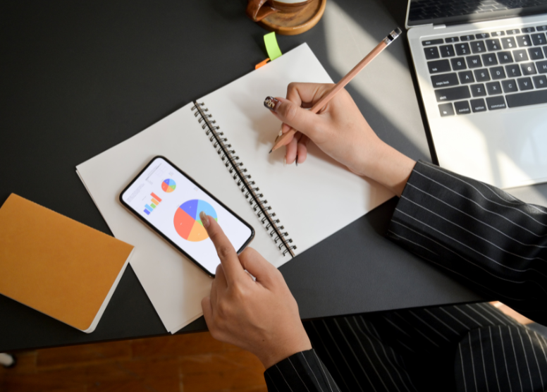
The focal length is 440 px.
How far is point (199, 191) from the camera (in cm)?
49.7
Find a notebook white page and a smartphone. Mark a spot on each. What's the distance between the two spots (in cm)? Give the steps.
Notebook white page: pixel (193, 154), depth ≈ 51.3 cm
Smartphone: pixel (182, 212), depth ≈ 49.0 cm
Offset across the image ≈ 6.8 cm
Depth offset = 51.3 - 49.0 = 2.3 cm
Straight-line distance = √(offset across the image² + depth offset²) = √(6.8² + 2.3²) = 7.2 cm
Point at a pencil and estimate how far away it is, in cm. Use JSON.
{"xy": [342, 84], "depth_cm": 47.5}
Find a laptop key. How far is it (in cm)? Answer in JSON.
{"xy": [452, 94], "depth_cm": 53.4}
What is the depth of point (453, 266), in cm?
48.4
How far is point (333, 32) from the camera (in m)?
0.56
